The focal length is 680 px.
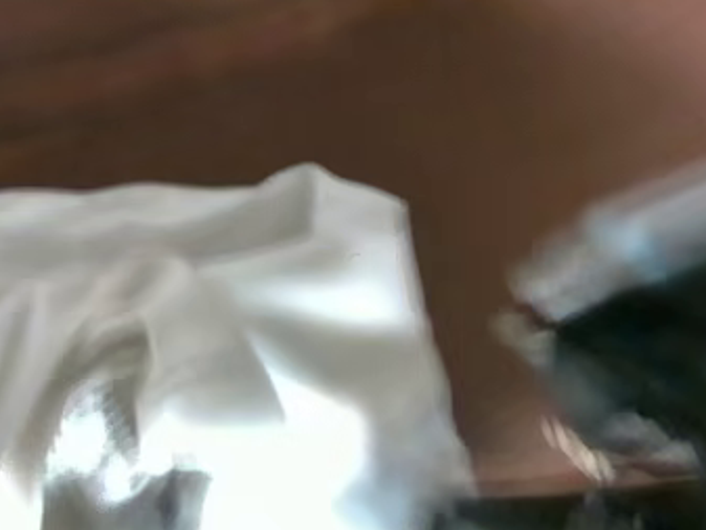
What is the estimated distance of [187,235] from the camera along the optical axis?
7.66 inches

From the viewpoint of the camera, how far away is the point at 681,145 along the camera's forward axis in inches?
10.82

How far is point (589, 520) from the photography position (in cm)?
9.4

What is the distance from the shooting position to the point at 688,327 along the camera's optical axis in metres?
0.088

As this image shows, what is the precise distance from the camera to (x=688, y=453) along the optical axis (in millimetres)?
94

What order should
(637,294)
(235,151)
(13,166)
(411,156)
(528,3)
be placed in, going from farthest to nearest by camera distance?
(528,3) → (411,156) → (235,151) → (13,166) → (637,294)

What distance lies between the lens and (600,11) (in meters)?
0.266

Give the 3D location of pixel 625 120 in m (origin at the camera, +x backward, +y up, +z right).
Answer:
(-0.265, 0.053, 0.099)

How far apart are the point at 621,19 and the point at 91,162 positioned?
0.202m

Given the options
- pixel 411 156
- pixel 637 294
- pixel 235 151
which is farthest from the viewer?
pixel 411 156

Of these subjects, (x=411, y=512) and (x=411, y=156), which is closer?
(x=411, y=512)

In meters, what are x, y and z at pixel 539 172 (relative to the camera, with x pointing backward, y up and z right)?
(-0.248, 0.032, 0.064)

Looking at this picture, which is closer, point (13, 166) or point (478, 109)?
point (13, 166)

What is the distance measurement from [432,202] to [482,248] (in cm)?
2.4

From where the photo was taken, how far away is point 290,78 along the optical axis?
0.215m

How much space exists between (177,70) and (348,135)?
57 millimetres

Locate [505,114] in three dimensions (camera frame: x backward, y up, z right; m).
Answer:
(-0.245, 0.052, 0.052)

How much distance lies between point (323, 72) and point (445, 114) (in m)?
0.044

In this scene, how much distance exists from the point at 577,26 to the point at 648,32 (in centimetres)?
3.3

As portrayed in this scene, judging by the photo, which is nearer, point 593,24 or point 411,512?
point 411,512

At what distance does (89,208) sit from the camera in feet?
0.609

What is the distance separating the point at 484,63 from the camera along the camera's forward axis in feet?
0.799

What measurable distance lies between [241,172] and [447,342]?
8.6 cm
